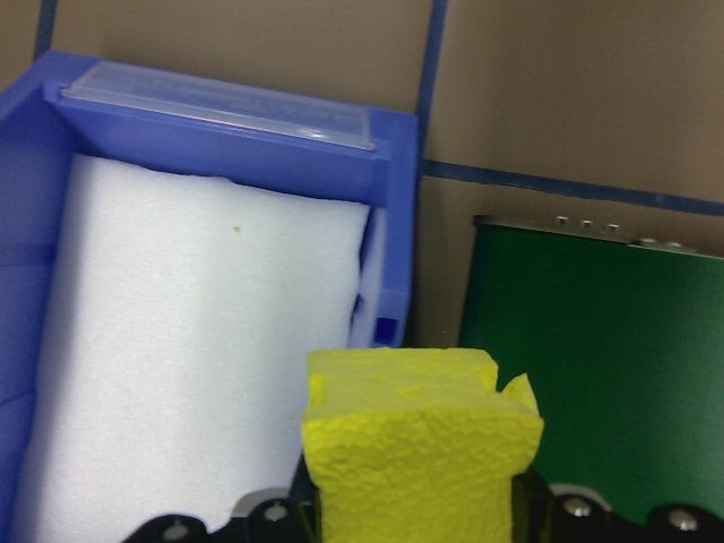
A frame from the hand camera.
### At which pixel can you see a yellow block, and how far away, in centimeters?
(420, 447), 12.3 cm

